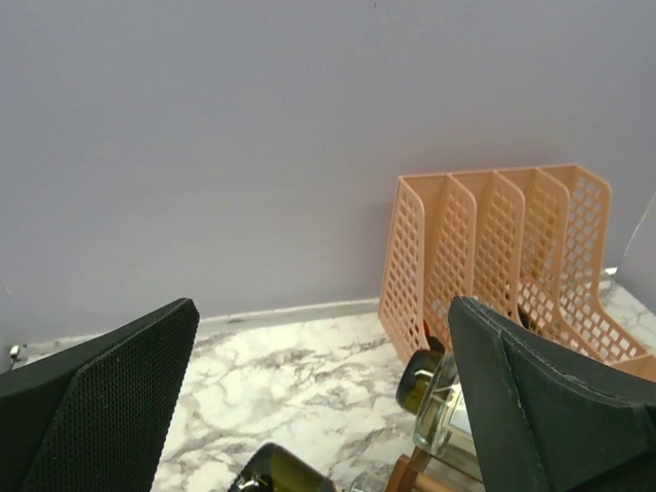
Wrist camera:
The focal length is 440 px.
distance camera the spot at (217,209)
Round it. Tell me briefly. -> Roughly 66 cm from the viewpoint.
How far into the scene is the spot at (72,36), counting from the camera? Round it. Tell me briefly. -> Depth: 49 cm.
how far is it the spot at (72,36) to the spot at (290,117)
Round it. Tell me briefly. -> Around 26 cm, point to point.
Can you tell me which is farther away, the spot at (476,24) or the spot at (24,454)? Tell me briefly. -> The spot at (476,24) is deeper.
Can you tell me whether the spot at (290,117) or the spot at (554,207) is closer to the camera? Tell me briefly. -> The closer one is the spot at (290,117).
What's the distance to the spot at (451,279) from the camera position? Round it. Tell me briefly. -> Around 69 cm.
How far is the spot at (217,209) from the spot at (24,454)? Round it. Tell me briefly. -> Somewhere around 61 cm.
